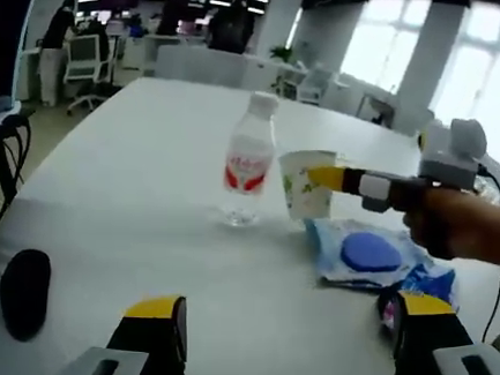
Q1. Which way, left or right, would the round blue lid travel in the picture if someone kicked it straight away from the white cap at pixel (263, 103)?
A1. right

Q2. As the camera sees it, on which side, left or right, is the round blue lid free to be touched without a sideways swipe also catching the white cap at pixel (263, 103)?
A2. right

Q3. After turning the picture upside down, would the round blue lid end up nearer the top edge than the white cap at pixel (263, 103)?
A3. yes

